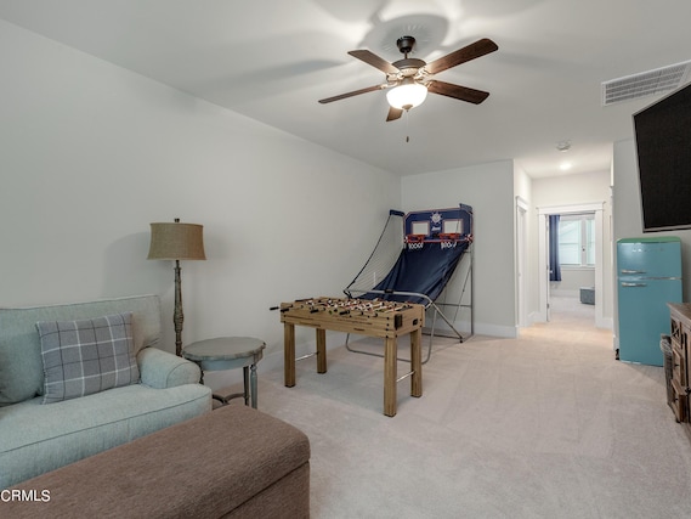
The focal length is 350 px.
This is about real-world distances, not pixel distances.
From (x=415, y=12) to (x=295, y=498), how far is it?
2513mm

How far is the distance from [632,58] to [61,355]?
157 inches

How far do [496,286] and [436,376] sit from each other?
2.29 metres

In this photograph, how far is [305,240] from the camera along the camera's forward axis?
4.08 metres

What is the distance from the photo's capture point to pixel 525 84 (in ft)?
9.36

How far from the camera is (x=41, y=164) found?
2.11 metres

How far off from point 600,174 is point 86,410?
7.01 m

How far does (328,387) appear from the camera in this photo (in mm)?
3175

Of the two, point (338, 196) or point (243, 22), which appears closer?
point (243, 22)

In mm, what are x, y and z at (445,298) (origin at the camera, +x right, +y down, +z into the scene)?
(1569, 617, 5630)

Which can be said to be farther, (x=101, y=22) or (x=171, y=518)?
(x=101, y=22)

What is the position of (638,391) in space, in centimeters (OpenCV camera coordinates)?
(245, 111, 305)

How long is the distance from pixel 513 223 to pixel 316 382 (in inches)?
142

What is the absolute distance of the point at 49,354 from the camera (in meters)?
1.74

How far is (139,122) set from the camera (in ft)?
8.49

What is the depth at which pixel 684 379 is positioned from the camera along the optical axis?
224cm

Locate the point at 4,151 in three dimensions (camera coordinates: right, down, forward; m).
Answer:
(-2.01, -0.64, 1.97)

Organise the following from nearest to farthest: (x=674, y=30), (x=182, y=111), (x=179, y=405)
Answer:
(x=179, y=405) < (x=674, y=30) < (x=182, y=111)

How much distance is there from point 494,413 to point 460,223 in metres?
3.11

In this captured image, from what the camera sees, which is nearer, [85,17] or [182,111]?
[85,17]

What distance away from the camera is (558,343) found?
4.76 meters

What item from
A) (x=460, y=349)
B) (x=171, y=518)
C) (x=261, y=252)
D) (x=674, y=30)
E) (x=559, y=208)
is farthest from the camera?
(x=559, y=208)

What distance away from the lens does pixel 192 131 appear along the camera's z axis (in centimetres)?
294
